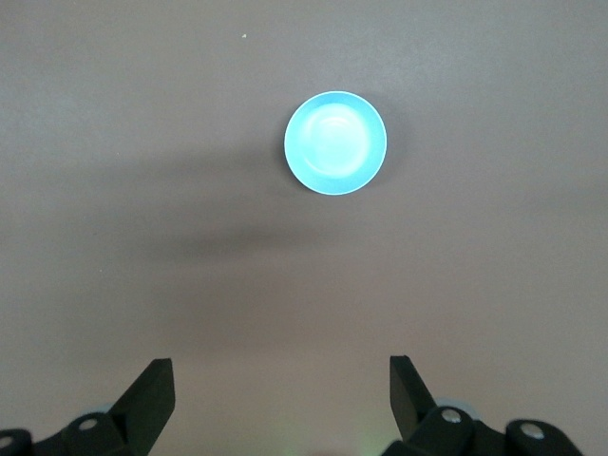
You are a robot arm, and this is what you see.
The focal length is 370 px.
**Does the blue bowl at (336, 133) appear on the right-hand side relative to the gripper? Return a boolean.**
True

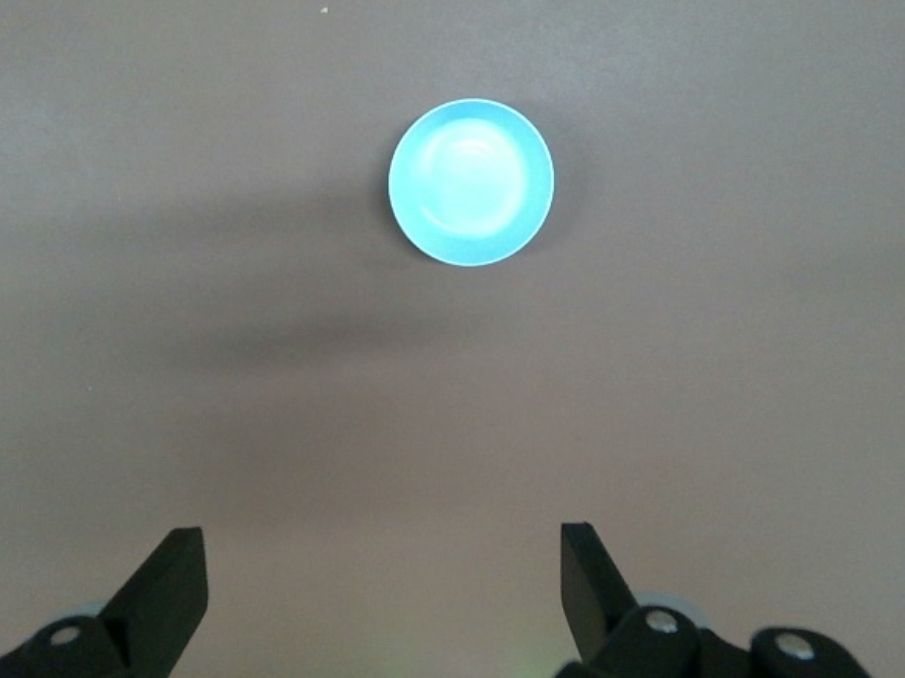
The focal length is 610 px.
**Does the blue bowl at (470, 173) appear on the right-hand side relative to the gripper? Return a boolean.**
True

